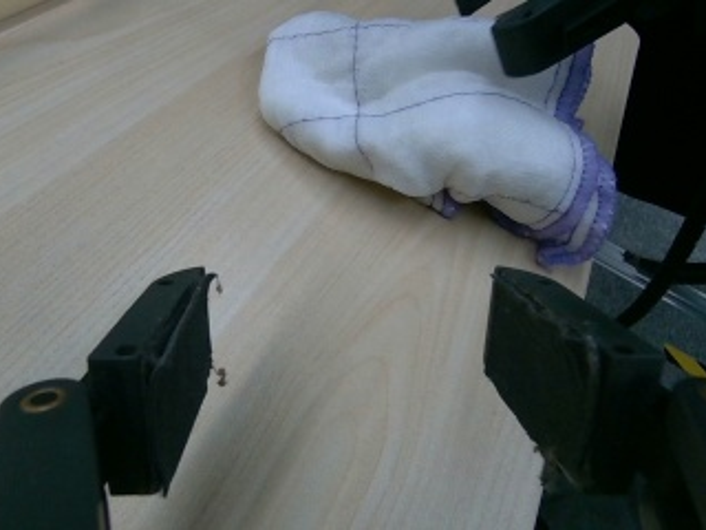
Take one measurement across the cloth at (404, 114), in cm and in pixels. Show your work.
Physical span ≈ 14.3 cm
Opposite edges: (260, 78), (609, 165)
Span in pixels = √((609 - 260)² + (165 - 78)²) = 360 px
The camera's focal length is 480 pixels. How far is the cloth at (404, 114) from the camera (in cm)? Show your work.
Depth = focal length · physical span / span in pixels = 480 · 14.3 / 360 = 19.1 cm
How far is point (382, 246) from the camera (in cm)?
18.7
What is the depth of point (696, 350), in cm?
109.9
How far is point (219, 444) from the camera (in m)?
0.132
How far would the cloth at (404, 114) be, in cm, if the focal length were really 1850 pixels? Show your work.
Depth = focal length · physical span / span in pixels = 1850 · 14.3 / 360 = 73.5 cm
